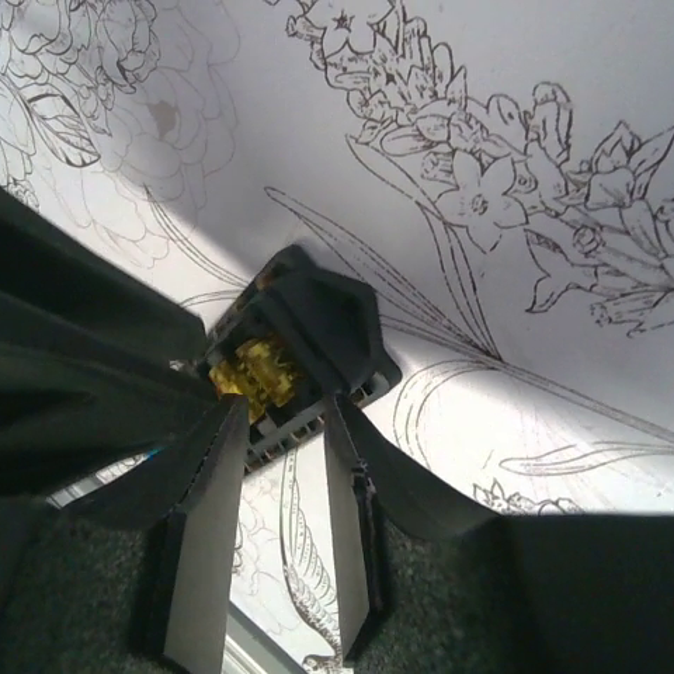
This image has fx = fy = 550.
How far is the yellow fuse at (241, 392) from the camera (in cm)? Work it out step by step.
Actual size: about 2.0 cm
Edge pixels: (213, 368), (263, 411)
Size in pixels = sqrt((263 - 213)^2 + (411 - 368)^2) = 66 px
Distance = focal length * actual size / size in pixels = 550 * 2.0 / 66 = 16.7 cm
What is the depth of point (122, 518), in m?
0.07
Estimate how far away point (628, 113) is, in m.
0.10
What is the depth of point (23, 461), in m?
0.13
